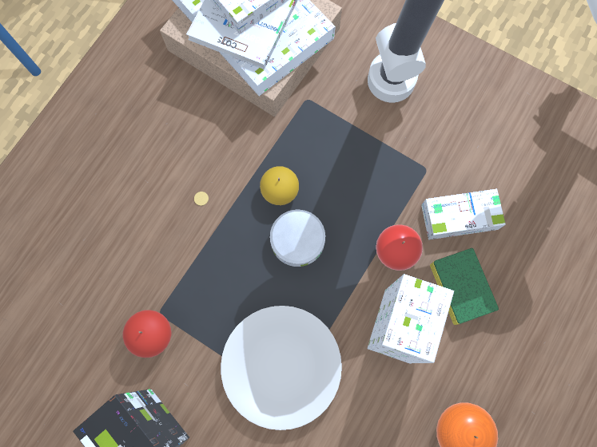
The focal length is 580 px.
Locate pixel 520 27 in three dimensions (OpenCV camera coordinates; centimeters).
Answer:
(65.0, -57.4, 168.8)

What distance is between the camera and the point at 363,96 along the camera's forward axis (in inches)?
38.29

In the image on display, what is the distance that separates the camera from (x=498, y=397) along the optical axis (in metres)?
0.86

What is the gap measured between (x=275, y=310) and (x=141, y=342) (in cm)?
19.6

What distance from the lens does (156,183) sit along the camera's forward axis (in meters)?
0.94

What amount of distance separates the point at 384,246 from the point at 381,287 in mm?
78

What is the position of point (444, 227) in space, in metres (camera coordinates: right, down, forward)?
(0.224, 0.007, 0.882)

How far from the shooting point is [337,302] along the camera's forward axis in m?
0.89

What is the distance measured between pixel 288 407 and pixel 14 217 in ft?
1.72

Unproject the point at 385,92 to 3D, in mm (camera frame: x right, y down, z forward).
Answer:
(142, -214, 939)

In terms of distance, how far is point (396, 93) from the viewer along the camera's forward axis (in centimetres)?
93.8

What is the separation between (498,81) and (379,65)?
21.0 centimetres

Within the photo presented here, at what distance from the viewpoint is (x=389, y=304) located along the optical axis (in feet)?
2.55

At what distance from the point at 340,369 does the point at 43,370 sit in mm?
444

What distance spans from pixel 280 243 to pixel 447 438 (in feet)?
1.18

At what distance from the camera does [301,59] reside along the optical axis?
2.987ft

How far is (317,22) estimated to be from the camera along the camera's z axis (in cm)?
89.5

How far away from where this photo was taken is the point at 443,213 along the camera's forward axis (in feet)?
2.91
